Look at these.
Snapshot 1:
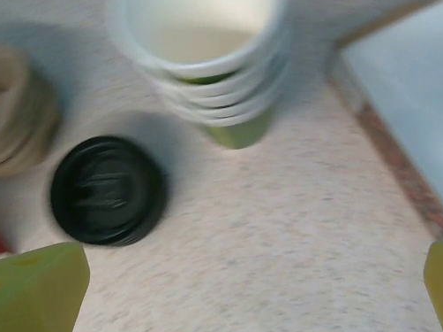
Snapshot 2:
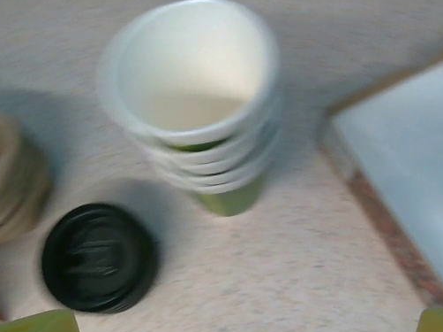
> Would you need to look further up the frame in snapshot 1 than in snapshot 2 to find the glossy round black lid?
Yes
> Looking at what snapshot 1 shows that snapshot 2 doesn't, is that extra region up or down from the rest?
Down
